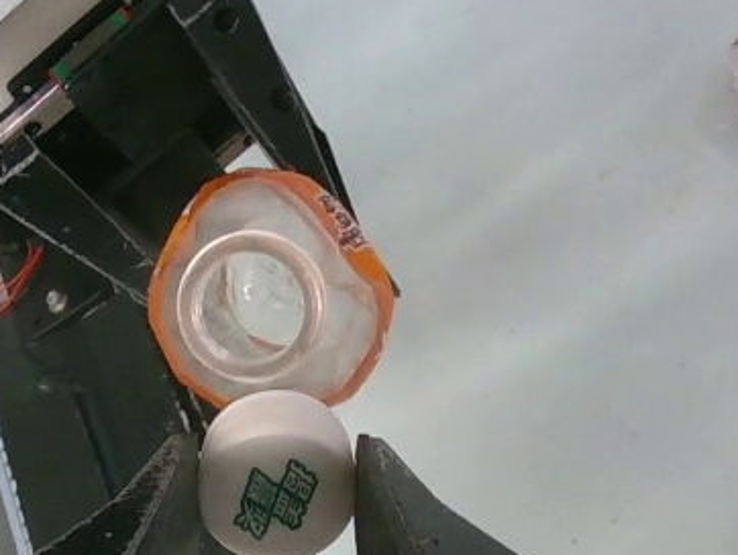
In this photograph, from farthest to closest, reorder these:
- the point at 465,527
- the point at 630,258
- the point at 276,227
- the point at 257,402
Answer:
the point at 630,258 > the point at 276,227 > the point at 257,402 > the point at 465,527

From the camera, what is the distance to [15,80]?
233 mm

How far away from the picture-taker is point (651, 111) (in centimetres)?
46.1

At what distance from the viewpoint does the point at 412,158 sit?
0.493 m

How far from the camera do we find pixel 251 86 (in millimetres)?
252

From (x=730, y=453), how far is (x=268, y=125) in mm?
256

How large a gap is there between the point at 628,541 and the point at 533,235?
167mm

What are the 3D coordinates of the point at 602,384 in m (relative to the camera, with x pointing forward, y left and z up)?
(0.398, -0.113, -0.053)

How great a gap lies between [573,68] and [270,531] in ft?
1.349

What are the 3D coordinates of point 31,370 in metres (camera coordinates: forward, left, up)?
(0.497, 0.220, -0.060)

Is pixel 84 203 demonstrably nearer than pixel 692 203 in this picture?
Yes

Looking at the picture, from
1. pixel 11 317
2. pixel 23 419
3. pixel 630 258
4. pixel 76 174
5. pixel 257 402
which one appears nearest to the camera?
pixel 257 402

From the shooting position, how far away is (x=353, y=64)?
54.1 centimetres

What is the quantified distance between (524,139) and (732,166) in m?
0.108

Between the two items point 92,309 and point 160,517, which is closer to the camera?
point 160,517

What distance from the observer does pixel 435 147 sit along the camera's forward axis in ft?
1.610

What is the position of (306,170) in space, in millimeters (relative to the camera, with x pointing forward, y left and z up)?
(270, 21, 35)

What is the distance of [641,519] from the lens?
0.365 meters

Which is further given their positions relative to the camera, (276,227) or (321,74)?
(321,74)

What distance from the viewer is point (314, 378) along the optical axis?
0.627 feet

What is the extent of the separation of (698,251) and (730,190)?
38 mm

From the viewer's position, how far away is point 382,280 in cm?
20.6

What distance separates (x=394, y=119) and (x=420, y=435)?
204mm
